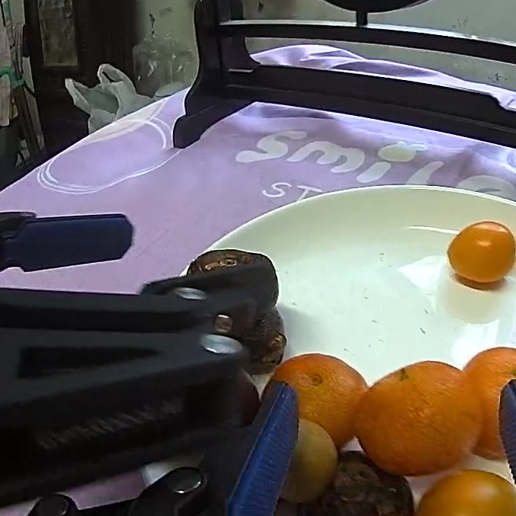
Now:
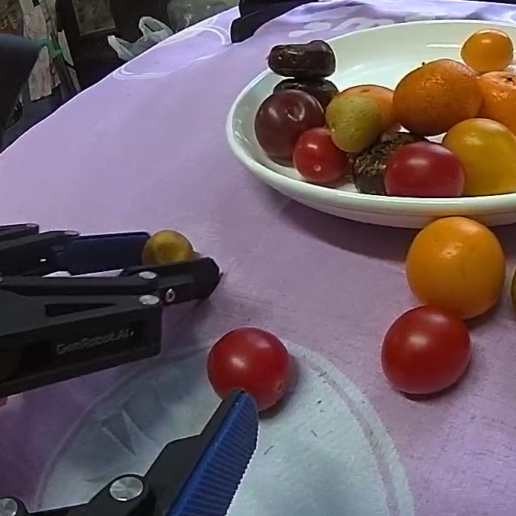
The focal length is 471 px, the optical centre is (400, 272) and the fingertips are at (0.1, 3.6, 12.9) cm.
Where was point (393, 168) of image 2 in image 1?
out of view
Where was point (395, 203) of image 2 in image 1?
out of view
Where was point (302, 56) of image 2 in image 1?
[239, 276]
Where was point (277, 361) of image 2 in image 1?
out of view
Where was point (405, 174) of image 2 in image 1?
out of view
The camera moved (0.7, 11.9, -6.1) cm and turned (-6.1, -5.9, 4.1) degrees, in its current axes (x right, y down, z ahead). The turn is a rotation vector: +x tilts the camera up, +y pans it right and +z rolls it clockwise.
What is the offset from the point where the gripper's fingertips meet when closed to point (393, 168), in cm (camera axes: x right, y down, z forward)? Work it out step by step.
Same point in image 1: out of view, so can't triangulate
Estimated depth ≈ 18.8 cm
Right of the camera = (x − centre x) × depth ÷ focal length = (393 − 400) × 18.8 ÷ 471 = -0.3 cm
Down from the camera = (y − centre y) × depth ÷ focal length = (168 − 272) × 18.8 ÷ 471 = -4.2 cm
From the fingertips = (right, down, depth) − fingertips = (-0.3, -4.2, 18.8) − (0.1, 3.6, 12.9) = (-0.4, -7.8, 5.9) cm
Between the fingers? no
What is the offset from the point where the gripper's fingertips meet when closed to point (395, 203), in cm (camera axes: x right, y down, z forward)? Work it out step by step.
Same point in image 1: out of view, so can't triangulate
Estimated depth ≈ 17.5 cm
Right of the camera = (x − centre x) × depth ÷ focal length = (395 − 400) × 17.5 ÷ 471 = -0.2 cm
Down from the camera = (y − centre y) × depth ÷ focal length = (203 − 272) × 17.5 ÷ 471 = -2.6 cm
From the fingertips = (right, down, depth) − fingertips = (-0.2, -2.6, 17.5) − (0.1, 3.6, 12.9) = (-0.3, -6.2, 4.6) cm
Between the fingers? no
